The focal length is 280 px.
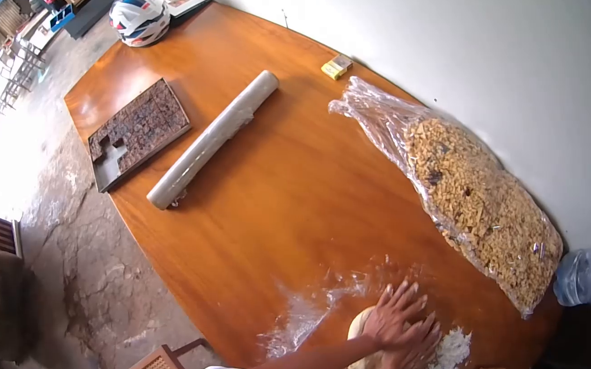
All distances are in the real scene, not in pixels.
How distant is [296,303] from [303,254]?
0.399 ft

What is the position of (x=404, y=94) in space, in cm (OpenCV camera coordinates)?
(33.9, -26.9, 77.0)

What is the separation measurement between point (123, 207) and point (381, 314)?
826mm

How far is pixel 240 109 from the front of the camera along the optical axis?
0.777 metres

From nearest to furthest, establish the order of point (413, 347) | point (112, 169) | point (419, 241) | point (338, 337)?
point (413, 347) < point (338, 337) < point (419, 241) < point (112, 169)

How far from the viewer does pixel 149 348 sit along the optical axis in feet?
4.226

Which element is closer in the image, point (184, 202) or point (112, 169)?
point (184, 202)

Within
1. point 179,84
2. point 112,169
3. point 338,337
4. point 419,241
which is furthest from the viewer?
point 179,84

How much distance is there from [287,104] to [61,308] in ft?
7.375

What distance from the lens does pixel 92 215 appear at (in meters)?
1.723

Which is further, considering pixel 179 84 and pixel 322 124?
pixel 179 84

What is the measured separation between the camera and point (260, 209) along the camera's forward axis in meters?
0.733

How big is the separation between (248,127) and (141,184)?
0.396 metres

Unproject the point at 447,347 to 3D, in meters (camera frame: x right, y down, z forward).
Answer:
(0.403, 0.396, 0.533)

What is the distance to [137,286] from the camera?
148.3 centimetres

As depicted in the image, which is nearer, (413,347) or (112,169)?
(413,347)

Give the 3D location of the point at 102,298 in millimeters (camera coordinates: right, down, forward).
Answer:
(-1317, 816, 1479)

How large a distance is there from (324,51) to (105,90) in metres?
0.998

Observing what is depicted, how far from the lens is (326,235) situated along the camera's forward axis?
684mm

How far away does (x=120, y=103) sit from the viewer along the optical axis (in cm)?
94.0

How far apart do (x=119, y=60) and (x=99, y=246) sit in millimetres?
1365

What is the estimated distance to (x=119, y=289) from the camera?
149.8cm

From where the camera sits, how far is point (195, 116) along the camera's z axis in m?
0.877
